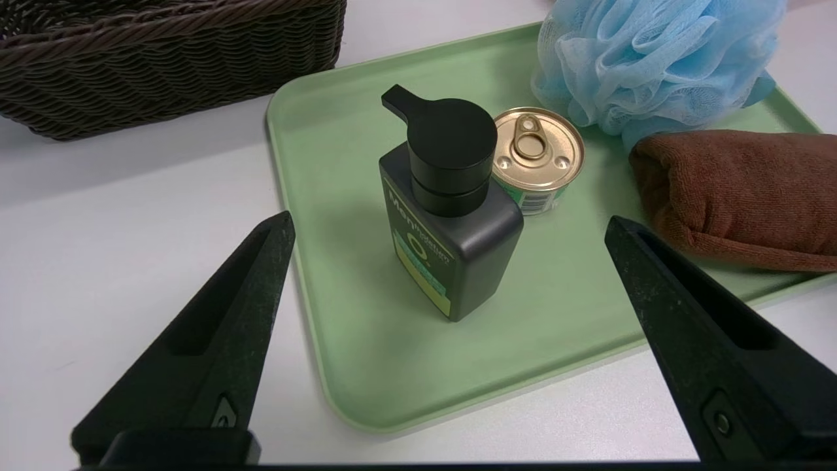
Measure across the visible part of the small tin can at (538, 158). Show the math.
Real size ≈ 7.1 cm
Edges: (536, 214), (541, 108)
Apparent size = sqrt((541 - 536)^2 + (214 - 108)^2) = 106 px
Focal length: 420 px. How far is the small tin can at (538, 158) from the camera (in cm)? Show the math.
Distance from the camera = focal length * real size / apparent size = 420 * 7.1 / 106 = 28.1 cm
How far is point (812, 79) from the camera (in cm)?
34.6
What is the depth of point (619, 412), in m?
0.23
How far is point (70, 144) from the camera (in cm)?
32.2
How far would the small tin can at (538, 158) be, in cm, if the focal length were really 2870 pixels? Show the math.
Distance from the camera = focal length * real size / apparent size = 2870 * 7.1 / 106 = 192.2 cm
